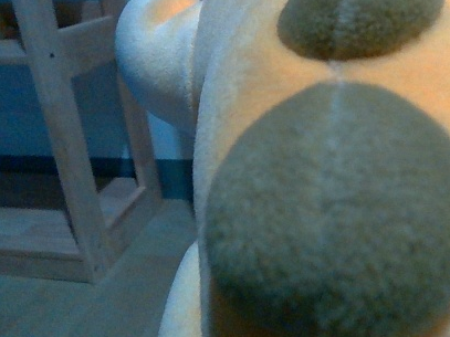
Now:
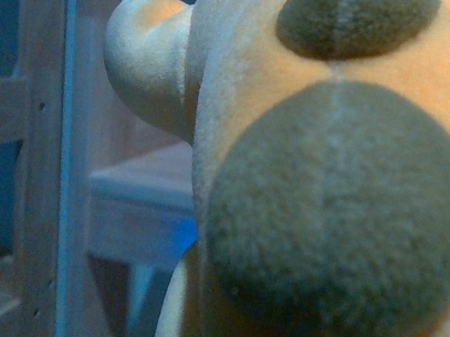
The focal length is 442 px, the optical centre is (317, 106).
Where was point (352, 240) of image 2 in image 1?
moved
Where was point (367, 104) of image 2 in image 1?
moved
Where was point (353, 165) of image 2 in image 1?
moved
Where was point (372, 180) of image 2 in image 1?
moved
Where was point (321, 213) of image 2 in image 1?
moved
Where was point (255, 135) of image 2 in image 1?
moved
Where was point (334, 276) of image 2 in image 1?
moved
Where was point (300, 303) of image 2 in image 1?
on the gripper
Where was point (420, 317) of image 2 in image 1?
on the gripper
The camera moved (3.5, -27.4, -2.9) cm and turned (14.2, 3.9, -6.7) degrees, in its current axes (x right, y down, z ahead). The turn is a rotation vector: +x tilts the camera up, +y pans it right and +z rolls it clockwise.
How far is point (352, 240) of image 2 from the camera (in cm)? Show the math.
Match in image 1: it moved, so can't triangulate
Depth by eye: about 6.2 cm
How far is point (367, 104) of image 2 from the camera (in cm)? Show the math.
Match in image 1: it moved, so can't triangulate
Depth by eye: about 7.0 cm
